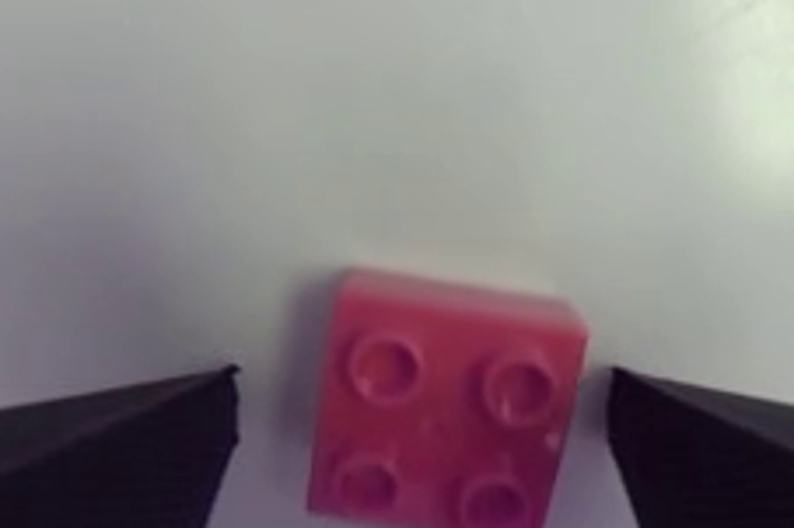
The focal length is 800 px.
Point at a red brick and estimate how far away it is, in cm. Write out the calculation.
Position in the image: (449, 407)
Edge pixels: (317, 387), (569, 429)
Size in pixels = sqrt((569 - 317)^2 + (429 - 387)^2) = 255 px
Real size: about 3.2 cm
Depth = focal length * real size / size in pixels = 800 * 3.2 / 255 = 10.0 cm
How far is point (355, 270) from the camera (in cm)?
11.5
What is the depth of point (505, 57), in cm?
11.3
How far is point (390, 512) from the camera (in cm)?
9.9
